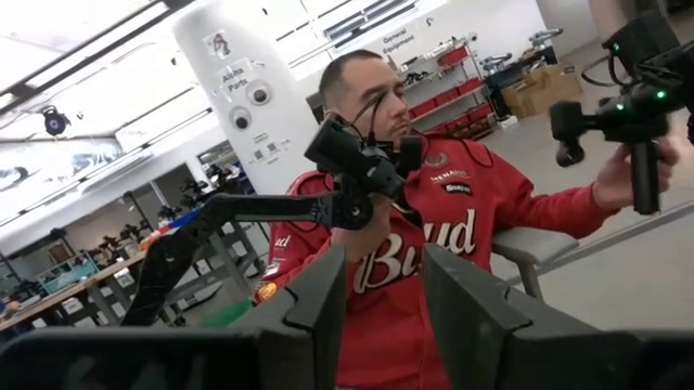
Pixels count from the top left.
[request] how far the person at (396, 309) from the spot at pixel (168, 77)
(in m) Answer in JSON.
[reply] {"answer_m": 5.346}
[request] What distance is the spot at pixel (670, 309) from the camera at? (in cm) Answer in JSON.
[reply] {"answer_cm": 129.0}
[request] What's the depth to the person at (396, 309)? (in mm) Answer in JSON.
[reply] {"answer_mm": 626}
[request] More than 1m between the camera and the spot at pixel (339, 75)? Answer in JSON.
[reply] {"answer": false}
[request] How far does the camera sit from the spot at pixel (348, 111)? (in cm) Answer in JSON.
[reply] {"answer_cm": 70.4}
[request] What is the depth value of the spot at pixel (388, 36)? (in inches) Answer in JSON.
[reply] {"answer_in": 205.6}
